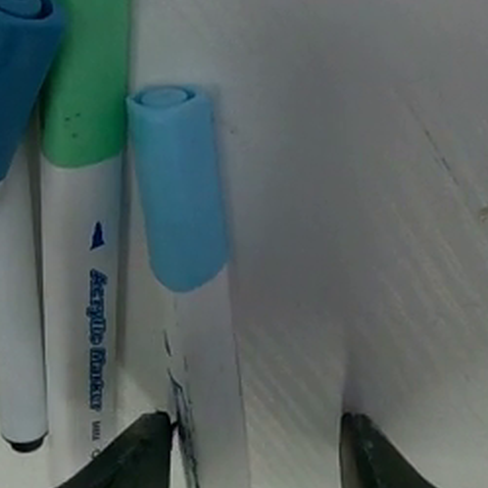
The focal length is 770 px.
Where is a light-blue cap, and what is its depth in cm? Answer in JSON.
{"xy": [171, 116], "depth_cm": 11.0}
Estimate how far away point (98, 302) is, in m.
0.132
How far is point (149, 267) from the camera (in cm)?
13.5
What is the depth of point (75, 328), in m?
0.134
